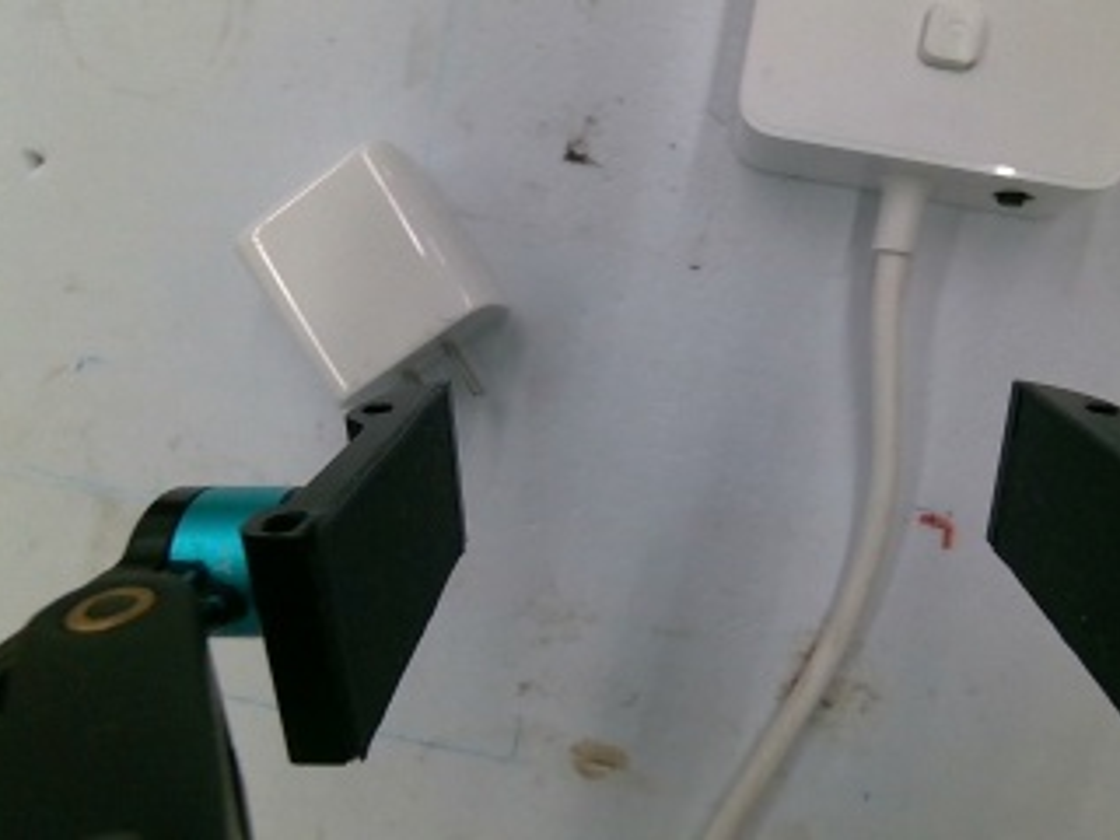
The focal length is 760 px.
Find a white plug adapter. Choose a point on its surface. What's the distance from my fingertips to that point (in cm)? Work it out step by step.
Where the fingertips would meet: pixel (726, 470), depth ~ 11.4 cm
White plug adapter: pixel (358, 253), depth ~ 18.3 cm
Forward = object depth - fingertip depth = 18.3 - 11.4 = 6.9 cm
Right of the fingertips ~ -8.3 cm
Down from the fingertips ~ -4.8 cm
Straight-line distance = sqrt(forward**2 + right**2 + down**2) = sqrt(6.9**2 + (-8.3)**2 + (-4.8)**2) = 11.8 cm
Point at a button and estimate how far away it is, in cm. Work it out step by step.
Location: (953, 40)
Edges: (922, 35), (985, 35)
Size in pixels = 985 - 922 = 63 px
True size ~ 1.3 cm
Depth = focal length * true size / size in pixels = 760 * 1.3 / 63 = 15.7 cm
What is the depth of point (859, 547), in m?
0.197
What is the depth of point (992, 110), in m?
0.163
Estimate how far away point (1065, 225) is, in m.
0.191
